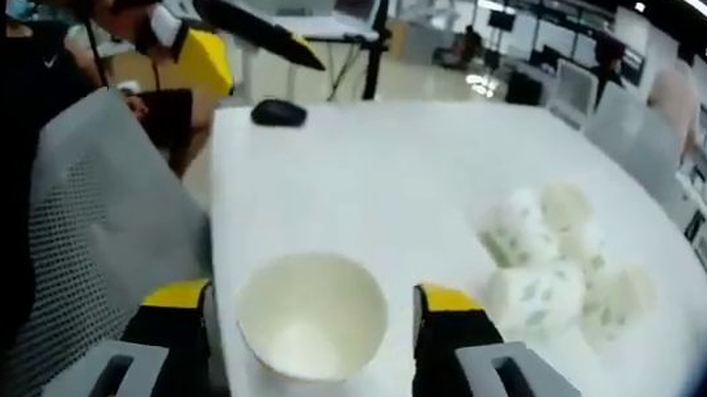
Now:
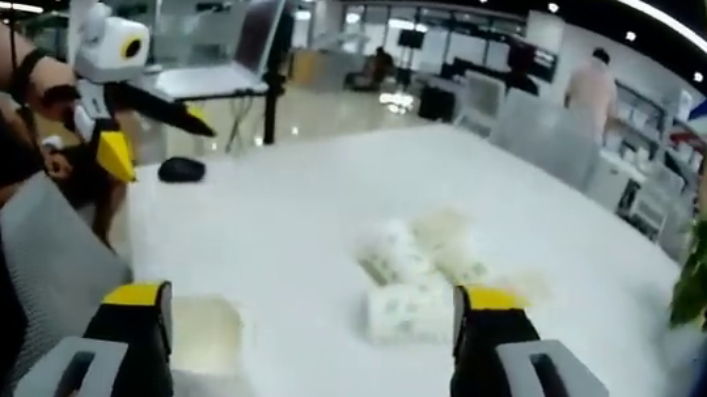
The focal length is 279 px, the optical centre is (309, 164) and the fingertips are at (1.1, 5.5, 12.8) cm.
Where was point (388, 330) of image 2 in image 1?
[520, 320]
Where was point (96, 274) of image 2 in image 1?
[164, 215]
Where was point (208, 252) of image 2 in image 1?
[310, 202]
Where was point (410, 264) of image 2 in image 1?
[541, 244]
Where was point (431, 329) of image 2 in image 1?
[559, 324]
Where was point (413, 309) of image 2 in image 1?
[548, 297]
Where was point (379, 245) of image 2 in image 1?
[508, 218]
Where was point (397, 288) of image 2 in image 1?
[530, 272]
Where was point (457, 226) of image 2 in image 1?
[582, 208]
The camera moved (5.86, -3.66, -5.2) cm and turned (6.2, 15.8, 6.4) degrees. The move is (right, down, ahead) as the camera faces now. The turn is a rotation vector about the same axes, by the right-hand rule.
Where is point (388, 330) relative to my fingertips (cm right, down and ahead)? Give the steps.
Same point in image 1: (520, 320)
Lens distortion: too large to triangulate
Depth ≈ 22.7 cm
Right of the camera ≈ 7.6 cm
Down from the camera ≈ 16.1 cm
Offset = (right, down, depth) - fingertips = (7.6, 16.1, 22.7) - (1.1, 5.5, 12.8) = (6.5, 10.6, 9.9) cm
Between the fingers? no
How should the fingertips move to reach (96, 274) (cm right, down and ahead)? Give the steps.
Same point in image 1: (164, 215)
Lens distortion: too large to triangulate
Depth ≈ 21.8 cm
Right of the camera ≈ -23.0 cm
Down from the camera ≈ 11.9 cm
Offset = (right, down, depth) - fingertips = (-23.0, 11.9, 21.8) - (1.1, 5.5, 12.8) = (-24.1, 6.4, 9.0) cm
Between the fingers? no
